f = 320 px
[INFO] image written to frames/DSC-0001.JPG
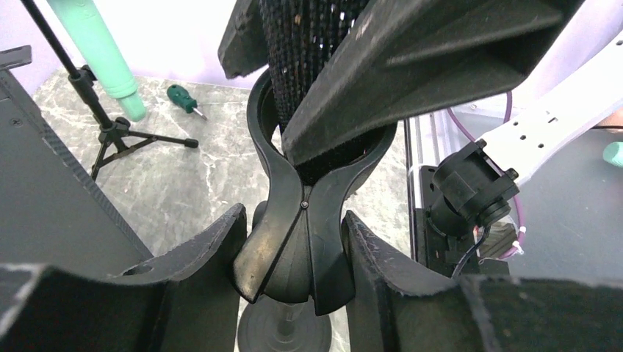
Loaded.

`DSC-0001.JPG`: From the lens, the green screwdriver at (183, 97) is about 57.3 centimeters away.
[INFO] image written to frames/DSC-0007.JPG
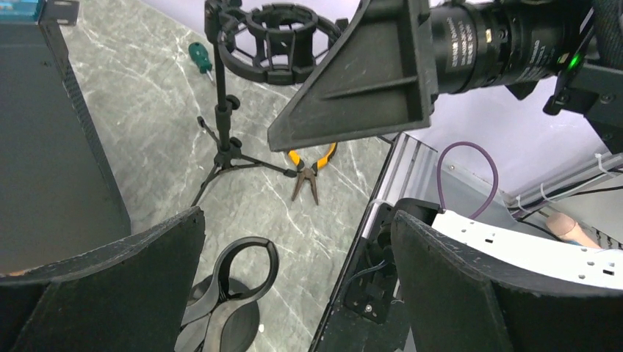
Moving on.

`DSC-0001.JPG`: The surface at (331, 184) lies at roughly 11.5 centimeters from the camera.
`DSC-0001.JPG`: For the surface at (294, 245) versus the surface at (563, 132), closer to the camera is the surface at (294, 245).
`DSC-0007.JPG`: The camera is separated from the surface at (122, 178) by 47.5 centimeters.
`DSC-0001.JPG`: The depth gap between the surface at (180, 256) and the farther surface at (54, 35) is 26.5 centimeters.
